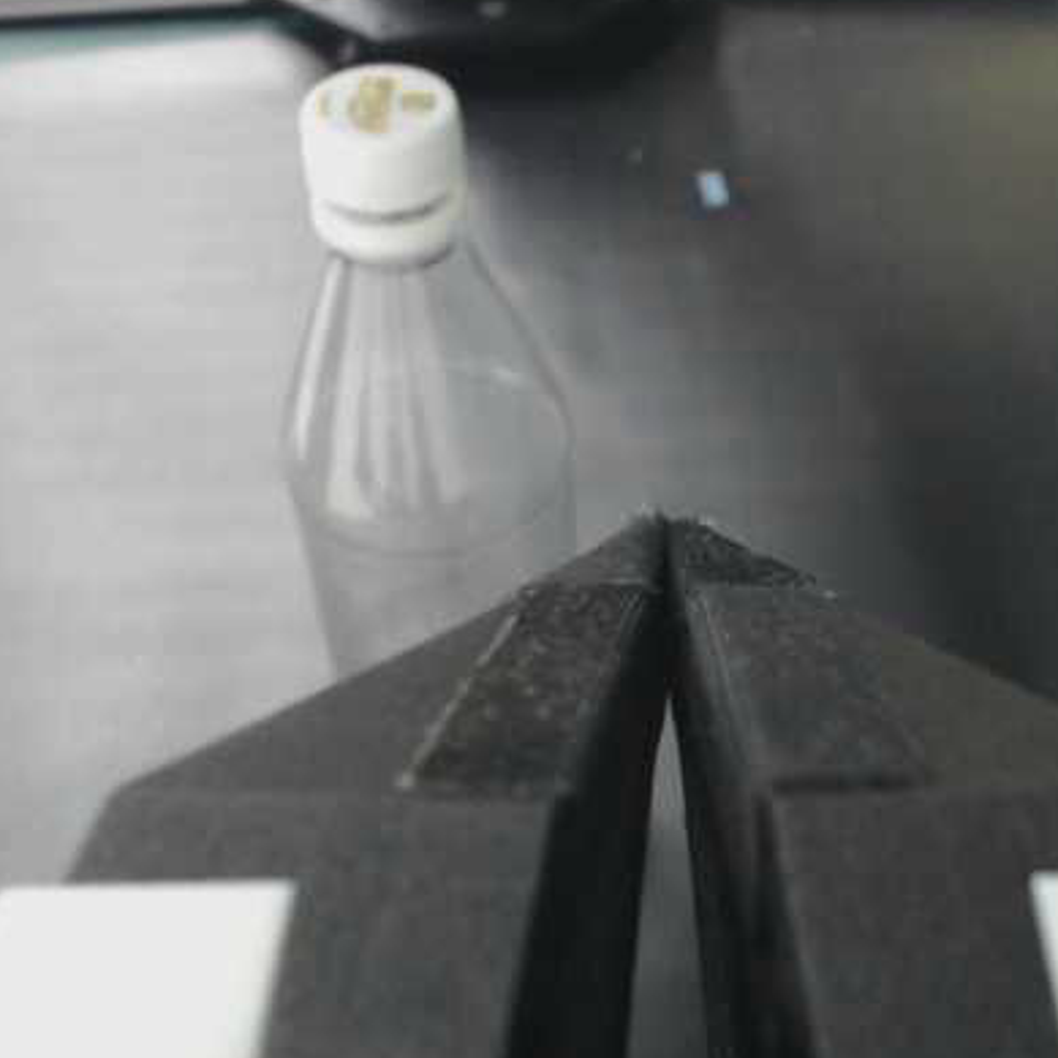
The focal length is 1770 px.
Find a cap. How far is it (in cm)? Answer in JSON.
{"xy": [382, 134], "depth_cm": 33.8}
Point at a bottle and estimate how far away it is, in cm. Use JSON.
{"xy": [425, 425], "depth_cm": 38.1}
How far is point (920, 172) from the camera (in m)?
0.65
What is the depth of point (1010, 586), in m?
0.50
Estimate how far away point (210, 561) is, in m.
0.53
